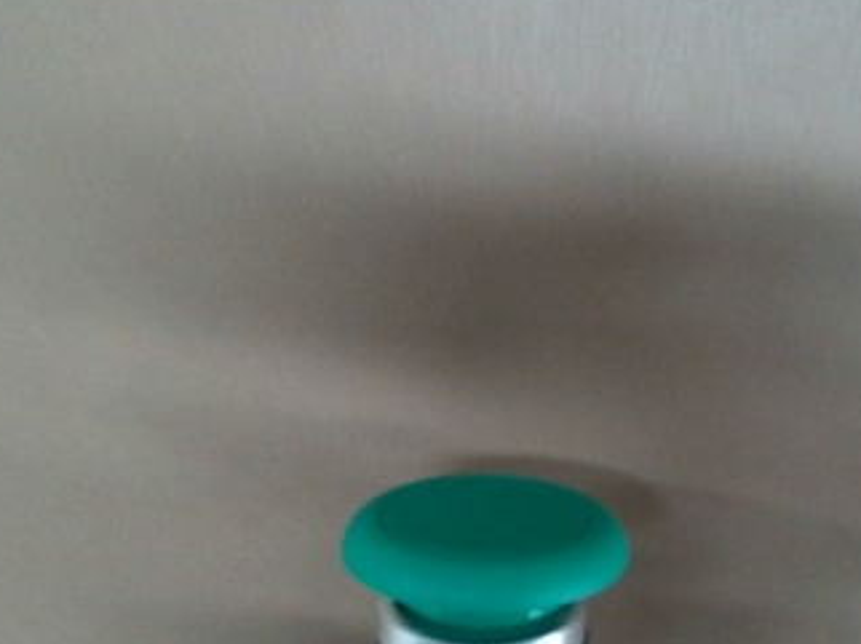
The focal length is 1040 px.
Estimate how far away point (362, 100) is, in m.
0.164
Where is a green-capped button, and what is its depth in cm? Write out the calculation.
Location: (479, 554)
Opposite edges: (343, 553), (629, 553)
Size in the image = 629 - 343 = 286 px
True size ~ 4.0 cm
Depth = focal length * true size / size in the image = 1040 * 4.0 / 286 = 14.5 cm
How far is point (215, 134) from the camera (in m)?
0.167
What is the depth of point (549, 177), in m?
0.165
